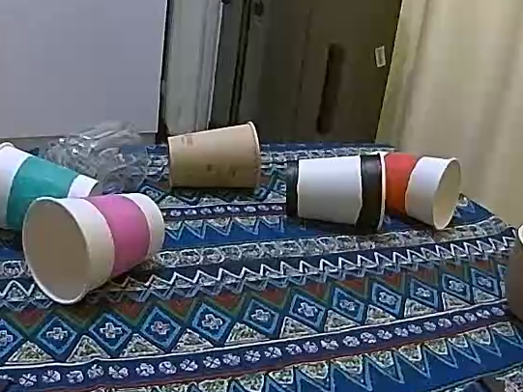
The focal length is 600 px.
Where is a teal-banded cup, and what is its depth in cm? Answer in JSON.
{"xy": [12, 180], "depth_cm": 45.5}
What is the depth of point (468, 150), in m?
1.270
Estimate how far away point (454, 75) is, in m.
1.280
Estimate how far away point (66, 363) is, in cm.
35.8
